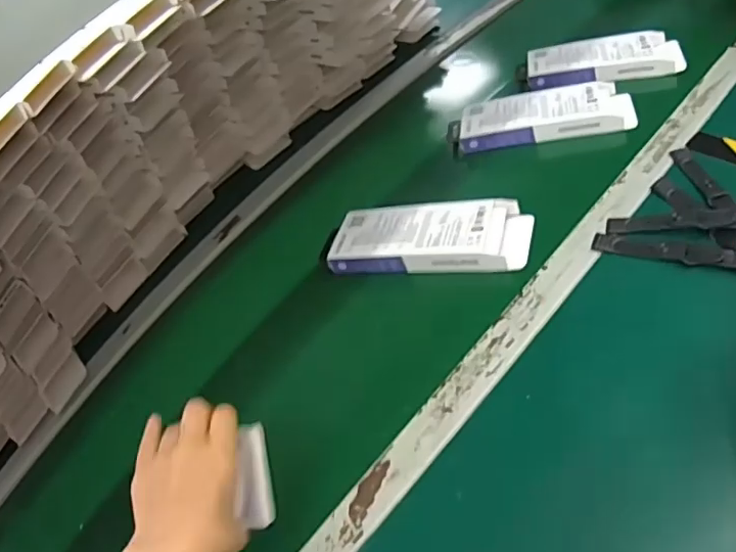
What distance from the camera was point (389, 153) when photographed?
0.828m

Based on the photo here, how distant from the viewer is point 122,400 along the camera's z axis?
2.426ft

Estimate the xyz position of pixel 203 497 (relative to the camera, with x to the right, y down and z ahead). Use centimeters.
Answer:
(-9.9, 12.5, 34.3)

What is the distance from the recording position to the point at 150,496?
13.74 inches

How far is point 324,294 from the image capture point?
27.06 inches

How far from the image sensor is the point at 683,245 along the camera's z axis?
1.699 ft

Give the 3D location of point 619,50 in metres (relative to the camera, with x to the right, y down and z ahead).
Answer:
(0.317, -0.309, 0.747)

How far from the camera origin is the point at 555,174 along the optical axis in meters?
0.671

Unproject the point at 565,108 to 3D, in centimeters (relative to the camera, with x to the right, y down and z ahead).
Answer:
(22.5, -20.4, 70.1)

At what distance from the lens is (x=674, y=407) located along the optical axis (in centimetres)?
44.4

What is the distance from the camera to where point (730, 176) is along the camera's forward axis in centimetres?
54.8

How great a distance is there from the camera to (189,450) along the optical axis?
381 mm
